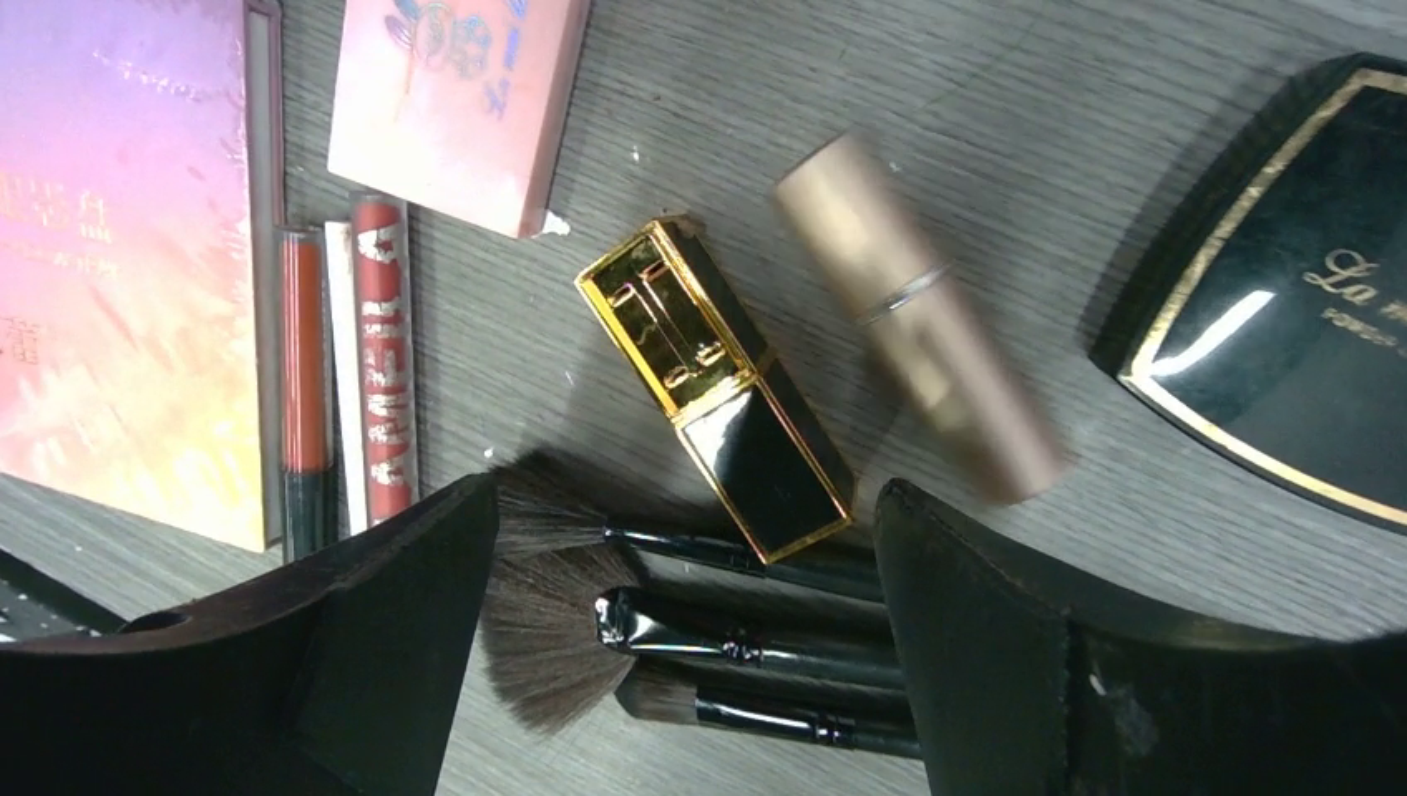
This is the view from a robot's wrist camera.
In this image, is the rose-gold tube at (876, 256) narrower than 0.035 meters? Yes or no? Yes.
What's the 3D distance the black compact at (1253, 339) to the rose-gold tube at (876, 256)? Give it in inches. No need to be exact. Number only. 3
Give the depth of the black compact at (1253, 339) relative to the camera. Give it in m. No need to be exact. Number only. 0.12
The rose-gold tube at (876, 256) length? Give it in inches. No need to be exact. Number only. 3
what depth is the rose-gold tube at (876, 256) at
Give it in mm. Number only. 141
